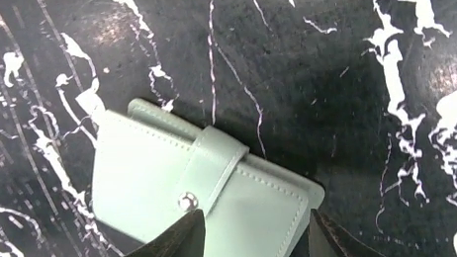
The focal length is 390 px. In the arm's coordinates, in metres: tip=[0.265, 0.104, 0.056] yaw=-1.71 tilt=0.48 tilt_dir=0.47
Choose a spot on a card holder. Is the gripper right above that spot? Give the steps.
Card holder: at (255, 204)
Where the gripper would land: (272, 188)
Gap right in the picture ≈ -0.008 m
Gap up in the picture ≈ -0.008 m
Picture right, in the arm's axes = (cos(yaw), sin(yaw)) = (cos(-1.71), sin(-1.71)) = (-0.139, -0.990)
Picture up, in the arm's axes = (-sin(yaw), cos(yaw)) = (0.990, -0.139)
Move = gap right × picture right + gap up × picture up = -0.008 × (-0.139, -0.990) + (-0.008) × (0.990, -0.139) = (-0.007, 0.009) m
Goal = tip + move = (0.265, 0.104) + (-0.007, 0.009) = (0.258, 0.113) m
Distance to move = √((-0.007)² + 0.009²) = 0.011 m
Lined up (within 0.02 m)? 0.011 < 0.02, so yes
